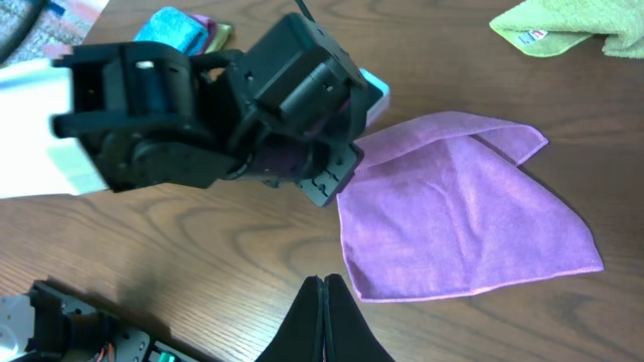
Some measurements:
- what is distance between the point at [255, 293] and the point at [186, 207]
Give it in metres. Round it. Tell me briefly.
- approx 0.20 m
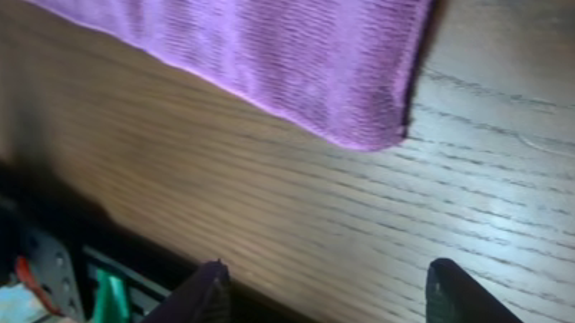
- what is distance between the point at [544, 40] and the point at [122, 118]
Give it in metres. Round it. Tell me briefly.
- approx 0.22 m
